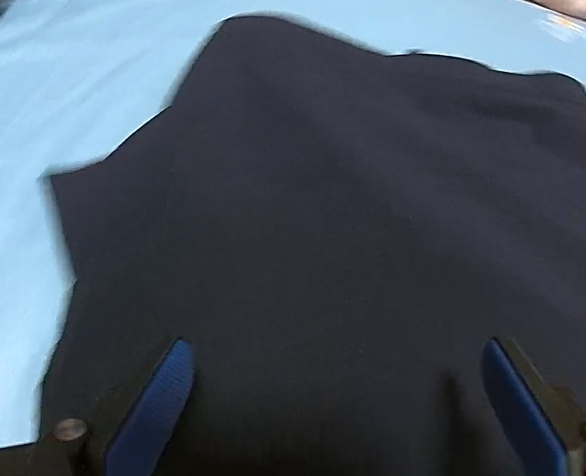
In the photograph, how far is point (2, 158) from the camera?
0.689 feet

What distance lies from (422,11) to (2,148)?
1.397 ft

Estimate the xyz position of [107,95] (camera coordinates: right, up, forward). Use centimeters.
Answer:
(-12.7, 9.4, 26.0)

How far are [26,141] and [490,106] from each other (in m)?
0.266

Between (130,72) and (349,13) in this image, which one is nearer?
(130,72)

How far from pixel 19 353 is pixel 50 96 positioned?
0.193 m

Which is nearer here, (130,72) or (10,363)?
(10,363)

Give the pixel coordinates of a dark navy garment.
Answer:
[413, 225]

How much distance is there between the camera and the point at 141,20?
13.37 inches

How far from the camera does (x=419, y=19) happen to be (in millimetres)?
396

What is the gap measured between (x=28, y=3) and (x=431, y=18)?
448mm

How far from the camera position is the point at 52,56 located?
0.290 meters

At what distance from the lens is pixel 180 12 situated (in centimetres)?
35.6

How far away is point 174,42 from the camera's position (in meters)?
0.318

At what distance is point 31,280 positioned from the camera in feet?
0.524

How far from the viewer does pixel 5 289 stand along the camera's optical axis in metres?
0.154

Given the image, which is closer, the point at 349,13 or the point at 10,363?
the point at 10,363

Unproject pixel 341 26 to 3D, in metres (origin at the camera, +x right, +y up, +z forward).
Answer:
(0.041, 0.194, 0.360)
